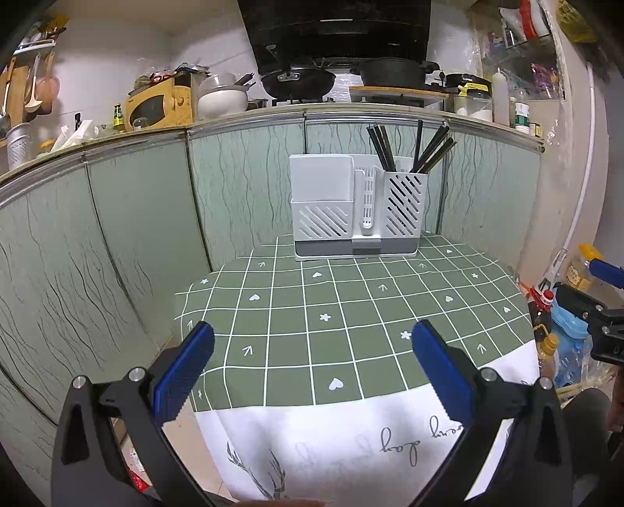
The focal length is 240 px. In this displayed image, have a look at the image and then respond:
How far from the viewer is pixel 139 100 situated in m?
0.790

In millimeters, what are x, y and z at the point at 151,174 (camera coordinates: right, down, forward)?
(-507, -265, 606)

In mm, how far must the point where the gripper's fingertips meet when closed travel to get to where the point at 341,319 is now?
185

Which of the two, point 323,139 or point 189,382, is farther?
point 323,139

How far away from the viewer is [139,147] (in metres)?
0.526

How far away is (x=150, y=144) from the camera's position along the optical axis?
1.860 ft

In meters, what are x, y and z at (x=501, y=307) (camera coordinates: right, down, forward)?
(0.305, 0.080, 0.290)

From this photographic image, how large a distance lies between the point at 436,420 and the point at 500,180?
31.81 inches

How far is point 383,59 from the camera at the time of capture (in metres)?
0.678

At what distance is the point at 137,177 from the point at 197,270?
474mm

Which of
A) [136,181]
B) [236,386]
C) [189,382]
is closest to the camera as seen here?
[189,382]

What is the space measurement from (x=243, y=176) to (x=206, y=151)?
17.9 centimetres

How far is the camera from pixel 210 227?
0.905m

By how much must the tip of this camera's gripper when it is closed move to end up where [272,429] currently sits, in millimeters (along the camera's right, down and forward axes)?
(-36, 122, 47)

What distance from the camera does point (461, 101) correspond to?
2.045ft

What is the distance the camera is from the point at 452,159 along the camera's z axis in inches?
24.38

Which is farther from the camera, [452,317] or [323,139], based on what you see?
[323,139]

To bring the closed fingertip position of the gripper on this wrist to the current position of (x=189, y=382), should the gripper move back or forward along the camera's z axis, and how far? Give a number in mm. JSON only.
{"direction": "back", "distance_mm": 53}

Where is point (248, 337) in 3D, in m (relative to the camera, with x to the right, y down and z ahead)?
(-0.079, 0.099, 0.282)

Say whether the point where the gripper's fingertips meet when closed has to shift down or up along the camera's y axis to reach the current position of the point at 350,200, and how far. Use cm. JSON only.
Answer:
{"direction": "up", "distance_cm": 13.3}

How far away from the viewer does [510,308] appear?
284mm

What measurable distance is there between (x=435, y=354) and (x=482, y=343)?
24.8 cm

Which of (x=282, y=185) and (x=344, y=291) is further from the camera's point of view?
(x=282, y=185)

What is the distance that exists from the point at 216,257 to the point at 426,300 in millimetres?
877

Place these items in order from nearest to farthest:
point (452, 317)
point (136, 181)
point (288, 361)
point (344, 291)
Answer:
point (288, 361), point (452, 317), point (344, 291), point (136, 181)

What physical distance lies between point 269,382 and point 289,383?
21 millimetres

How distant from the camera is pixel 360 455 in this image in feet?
0.492
